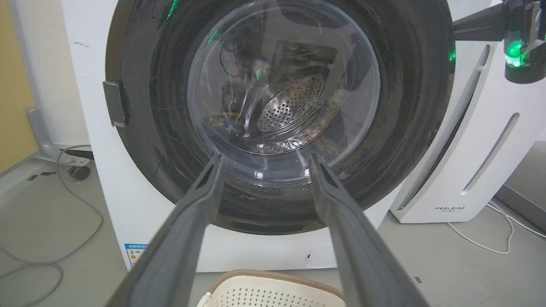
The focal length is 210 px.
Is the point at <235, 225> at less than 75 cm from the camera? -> yes
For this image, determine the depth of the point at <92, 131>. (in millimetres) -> 314 mm
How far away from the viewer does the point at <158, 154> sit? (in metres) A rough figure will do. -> 0.32 m
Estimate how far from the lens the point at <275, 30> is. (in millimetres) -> 306 mm
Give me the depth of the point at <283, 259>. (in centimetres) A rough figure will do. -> 53 cm
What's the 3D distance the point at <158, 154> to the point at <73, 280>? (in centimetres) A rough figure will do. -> 47 cm
